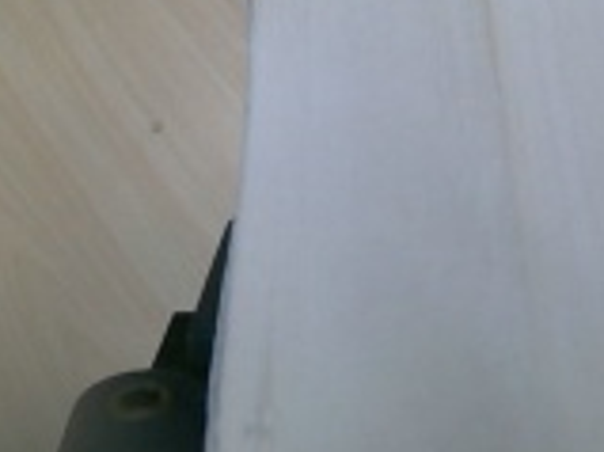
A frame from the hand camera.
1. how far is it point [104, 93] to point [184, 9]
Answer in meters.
0.058 meters
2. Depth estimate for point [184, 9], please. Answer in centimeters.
40.5 centimeters
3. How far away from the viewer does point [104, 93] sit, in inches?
15.3 inches
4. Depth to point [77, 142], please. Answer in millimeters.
380 millimeters
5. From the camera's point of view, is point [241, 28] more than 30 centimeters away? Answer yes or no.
Yes
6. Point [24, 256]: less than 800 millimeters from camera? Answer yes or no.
Yes
